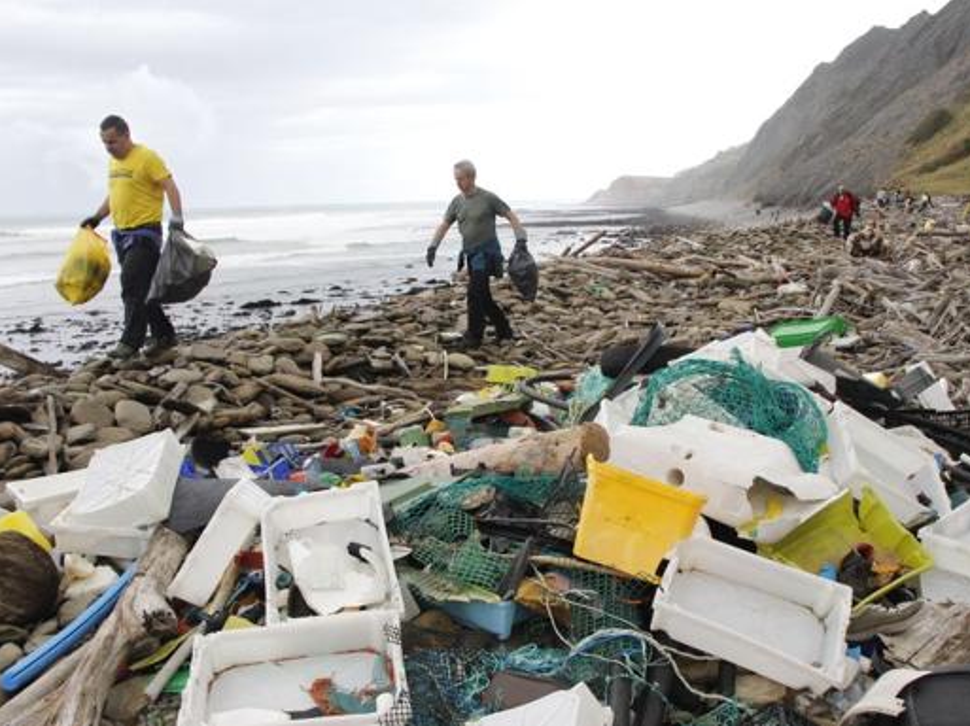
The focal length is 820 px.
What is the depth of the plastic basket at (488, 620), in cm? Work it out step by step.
Endpoints: (445, 613), (527, 613)
Physical span ≈ 31.1 cm
Span in the image = 527 - 445 = 82 px
Distance = focal length × physical span / span in the image = 820 × 31.1 / 82 = 311.0 cm
